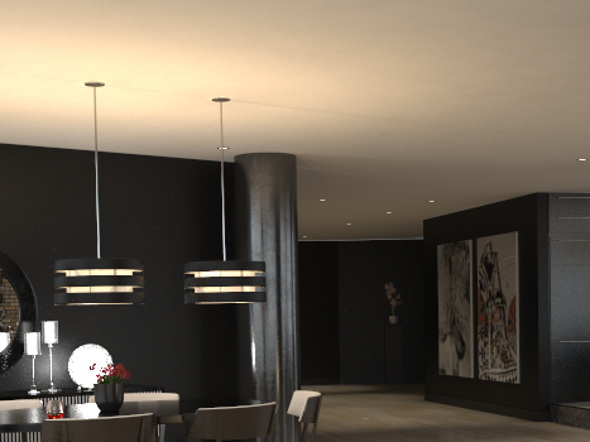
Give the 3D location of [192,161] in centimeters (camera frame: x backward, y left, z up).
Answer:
(-1006, 91, 52)

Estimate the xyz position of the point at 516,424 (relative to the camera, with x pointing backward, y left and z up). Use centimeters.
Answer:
(-1282, -258, -237)

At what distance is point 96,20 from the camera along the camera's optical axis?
5446 millimetres

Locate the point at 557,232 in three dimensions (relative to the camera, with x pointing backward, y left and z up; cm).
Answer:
(-1332, -313, -15)

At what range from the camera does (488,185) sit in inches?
492

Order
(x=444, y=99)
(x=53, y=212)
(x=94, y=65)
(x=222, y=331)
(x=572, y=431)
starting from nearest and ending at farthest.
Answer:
(x=94, y=65), (x=444, y=99), (x=53, y=212), (x=222, y=331), (x=572, y=431)

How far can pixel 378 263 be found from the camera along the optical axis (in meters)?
21.2

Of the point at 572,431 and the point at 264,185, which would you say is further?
the point at 572,431

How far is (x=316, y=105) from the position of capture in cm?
766

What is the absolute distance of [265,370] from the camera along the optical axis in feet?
31.5

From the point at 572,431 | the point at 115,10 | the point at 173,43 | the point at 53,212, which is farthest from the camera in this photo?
the point at 572,431

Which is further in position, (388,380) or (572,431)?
(388,380)

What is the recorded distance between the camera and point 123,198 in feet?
31.5

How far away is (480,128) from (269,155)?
196cm

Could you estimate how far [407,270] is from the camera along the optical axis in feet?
69.3

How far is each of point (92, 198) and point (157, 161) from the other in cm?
72

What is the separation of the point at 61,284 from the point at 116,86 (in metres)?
1.28

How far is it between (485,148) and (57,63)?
4.53 metres

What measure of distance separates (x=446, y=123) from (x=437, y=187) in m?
4.27

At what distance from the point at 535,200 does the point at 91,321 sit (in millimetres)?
6180

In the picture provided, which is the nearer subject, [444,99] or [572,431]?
[444,99]

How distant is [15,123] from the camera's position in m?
8.14

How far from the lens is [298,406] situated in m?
7.59
